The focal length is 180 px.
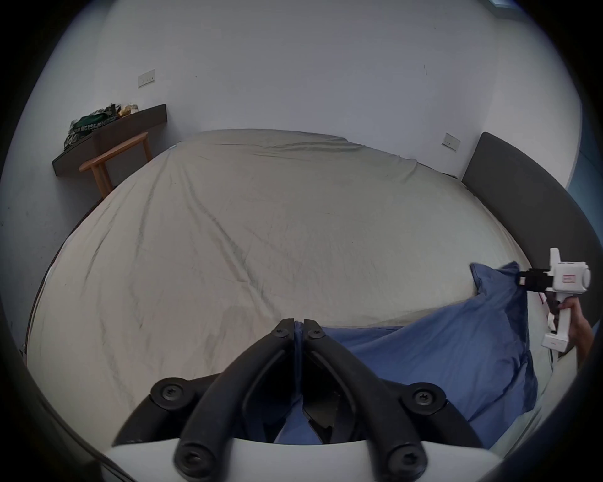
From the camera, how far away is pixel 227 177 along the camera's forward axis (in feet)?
1.54

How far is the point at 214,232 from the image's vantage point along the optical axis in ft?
1.03

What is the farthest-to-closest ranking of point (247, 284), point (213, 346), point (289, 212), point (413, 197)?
point (413, 197) → point (289, 212) → point (247, 284) → point (213, 346)

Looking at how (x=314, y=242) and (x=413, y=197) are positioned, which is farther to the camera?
(x=413, y=197)

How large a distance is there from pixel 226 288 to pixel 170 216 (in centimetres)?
24.0

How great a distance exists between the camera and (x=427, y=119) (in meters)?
0.79

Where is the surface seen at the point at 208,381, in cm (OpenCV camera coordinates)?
(-3.7, 5.6, 5.1)

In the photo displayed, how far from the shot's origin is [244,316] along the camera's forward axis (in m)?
0.22

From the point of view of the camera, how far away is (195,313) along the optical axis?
20.6cm

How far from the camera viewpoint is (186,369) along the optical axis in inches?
5.96

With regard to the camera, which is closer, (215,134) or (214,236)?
(214,236)

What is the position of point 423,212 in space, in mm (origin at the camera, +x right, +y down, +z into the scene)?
(392, -95, 486)

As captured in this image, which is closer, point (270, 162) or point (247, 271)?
point (247, 271)

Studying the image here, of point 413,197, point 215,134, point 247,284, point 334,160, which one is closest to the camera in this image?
point 247,284

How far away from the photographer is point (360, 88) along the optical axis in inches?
28.73

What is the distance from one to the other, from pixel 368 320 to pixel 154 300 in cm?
32.4

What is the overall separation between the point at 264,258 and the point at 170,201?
0.31 meters

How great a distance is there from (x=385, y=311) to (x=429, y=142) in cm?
127.1

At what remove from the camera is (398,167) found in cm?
77.2

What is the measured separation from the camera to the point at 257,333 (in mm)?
205

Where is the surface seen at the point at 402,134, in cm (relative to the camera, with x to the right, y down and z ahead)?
(64.7, -69.4, 89.9)

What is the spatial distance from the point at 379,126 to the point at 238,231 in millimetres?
1074

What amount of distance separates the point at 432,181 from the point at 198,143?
1.23 m
